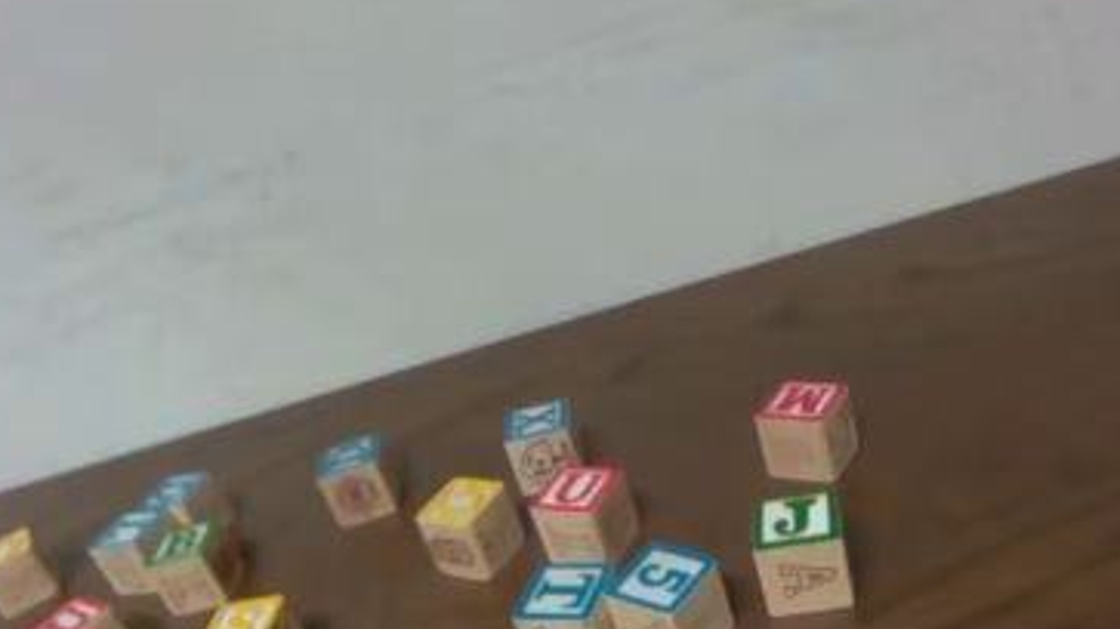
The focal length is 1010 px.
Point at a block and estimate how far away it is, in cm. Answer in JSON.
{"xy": [667, 593], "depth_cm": 33.3}
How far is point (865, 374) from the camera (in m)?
0.471
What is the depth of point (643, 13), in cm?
54.1
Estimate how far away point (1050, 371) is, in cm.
43.0
